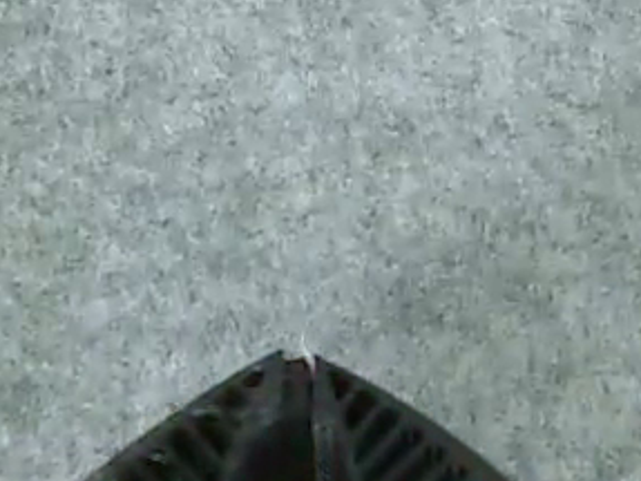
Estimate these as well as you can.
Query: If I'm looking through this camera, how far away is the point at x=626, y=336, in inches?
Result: It's about 7.5 in away.
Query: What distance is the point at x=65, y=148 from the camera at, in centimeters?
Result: It's about 18.4 cm away.
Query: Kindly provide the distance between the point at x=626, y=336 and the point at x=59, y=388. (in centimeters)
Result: ~10.4 cm
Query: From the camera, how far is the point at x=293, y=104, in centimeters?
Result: Roughly 19.2 cm.
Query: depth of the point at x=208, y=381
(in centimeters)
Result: 17.7 cm or so.
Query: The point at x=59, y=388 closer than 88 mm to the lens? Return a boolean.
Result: False
